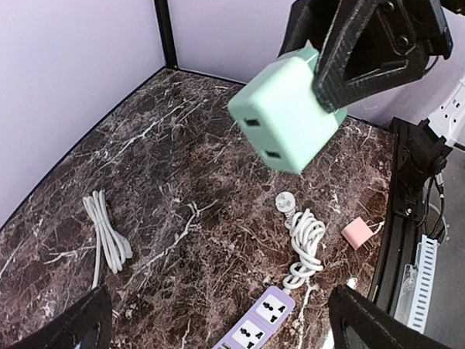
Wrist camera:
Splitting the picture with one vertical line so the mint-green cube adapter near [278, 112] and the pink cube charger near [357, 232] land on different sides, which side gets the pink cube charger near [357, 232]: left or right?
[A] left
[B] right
B
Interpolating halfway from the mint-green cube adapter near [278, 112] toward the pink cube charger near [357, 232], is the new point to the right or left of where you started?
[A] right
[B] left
A
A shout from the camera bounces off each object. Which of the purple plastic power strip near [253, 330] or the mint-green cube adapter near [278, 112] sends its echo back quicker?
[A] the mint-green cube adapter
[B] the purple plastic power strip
A
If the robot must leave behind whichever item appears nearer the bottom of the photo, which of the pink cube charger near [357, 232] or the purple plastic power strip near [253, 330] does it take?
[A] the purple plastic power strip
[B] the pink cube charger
B
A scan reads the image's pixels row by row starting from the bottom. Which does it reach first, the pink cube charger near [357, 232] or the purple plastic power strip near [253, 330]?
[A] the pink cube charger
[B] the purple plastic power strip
B
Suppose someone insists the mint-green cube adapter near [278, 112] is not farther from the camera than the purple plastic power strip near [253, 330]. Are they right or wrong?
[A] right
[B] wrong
A
